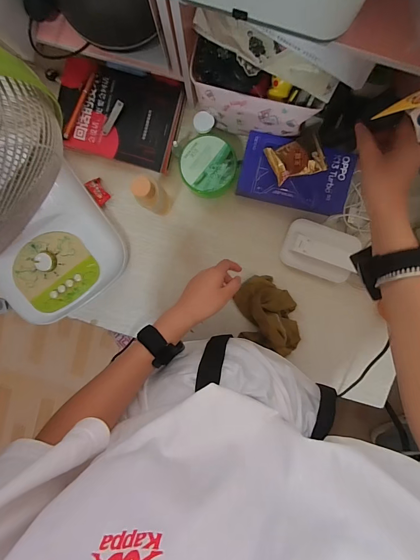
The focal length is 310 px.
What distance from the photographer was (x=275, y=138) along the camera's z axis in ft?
1.676

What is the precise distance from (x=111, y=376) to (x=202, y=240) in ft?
1.004

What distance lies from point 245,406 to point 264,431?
0.102 ft

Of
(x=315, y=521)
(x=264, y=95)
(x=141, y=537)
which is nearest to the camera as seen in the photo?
(x=141, y=537)

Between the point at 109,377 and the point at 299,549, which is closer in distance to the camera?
the point at 299,549

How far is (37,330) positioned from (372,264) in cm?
140.6

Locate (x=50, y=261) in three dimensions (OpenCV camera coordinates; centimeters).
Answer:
(-28.4, -3.4, 55.3)

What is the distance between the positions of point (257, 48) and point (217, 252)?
0.312 meters

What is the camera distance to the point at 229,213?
1.870 feet

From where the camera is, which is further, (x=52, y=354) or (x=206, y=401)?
(x=52, y=354)

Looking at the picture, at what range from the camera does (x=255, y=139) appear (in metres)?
0.512

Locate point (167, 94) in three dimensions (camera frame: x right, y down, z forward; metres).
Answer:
(-0.072, -0.315, 0.524)

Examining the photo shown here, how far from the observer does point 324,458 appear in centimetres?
26.4

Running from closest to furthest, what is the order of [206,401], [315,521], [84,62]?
[315,521]
[206,401]
[84,62]

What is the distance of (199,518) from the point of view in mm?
201

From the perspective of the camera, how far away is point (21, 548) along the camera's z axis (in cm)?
16.8

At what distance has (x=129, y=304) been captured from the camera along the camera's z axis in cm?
60.5

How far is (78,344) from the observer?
1.363 metres

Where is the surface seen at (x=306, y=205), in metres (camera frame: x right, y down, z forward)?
(0.162, -0.126, 0.522)

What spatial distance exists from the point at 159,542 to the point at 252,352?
0.312 meters

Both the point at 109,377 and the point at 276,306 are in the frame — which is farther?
the point at 276,306

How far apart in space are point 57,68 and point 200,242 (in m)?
0.410

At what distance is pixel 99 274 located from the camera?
1.837 feet
